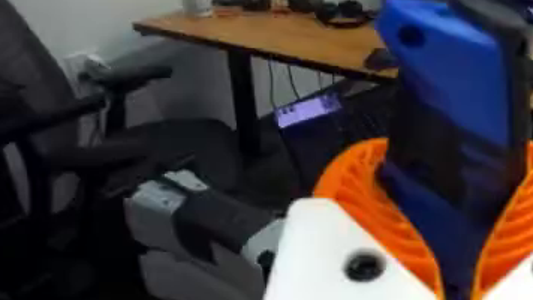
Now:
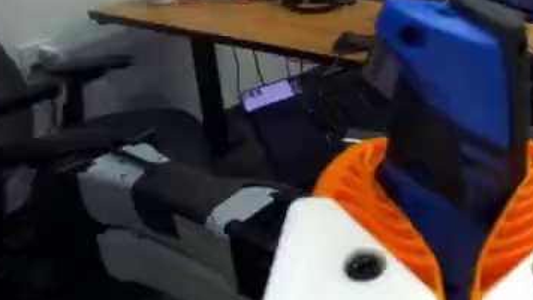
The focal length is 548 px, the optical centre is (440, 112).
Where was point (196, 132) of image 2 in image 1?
[230, 141]
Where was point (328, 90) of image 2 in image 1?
[359, 109]
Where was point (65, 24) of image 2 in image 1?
[110, 35]
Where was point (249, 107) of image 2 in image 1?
[281, 124]
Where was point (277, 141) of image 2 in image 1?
[308, 160]
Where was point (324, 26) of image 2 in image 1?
[356, 41]
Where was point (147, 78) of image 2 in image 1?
[185, 88]
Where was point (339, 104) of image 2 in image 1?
[368, 124]
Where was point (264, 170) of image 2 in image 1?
[294, 179]
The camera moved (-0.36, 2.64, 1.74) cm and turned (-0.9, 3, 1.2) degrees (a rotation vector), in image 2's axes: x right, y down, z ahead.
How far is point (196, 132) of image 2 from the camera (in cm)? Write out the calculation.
Match in image 1: (230, 141)
Lens distortion: small
Corrected for the turn = (230, 141) rotated by (0.9, -3, -1.2) degrees = (197, 138)
Shift in y = 138 - 132 = 6 px, too small to triangulate
Depth by eye ~ 187.0 cm
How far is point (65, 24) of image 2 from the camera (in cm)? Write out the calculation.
Match in image 1: (110, 35)
Lens distortion: small
Corrected for the turn = (110, 35) rotated by (0.9, -3, -1.2) degrees = (67, 31)
Shift in y = 31 - 24 = 7 px, too small to triangulate
Depth by eye ~ 207.6 cm
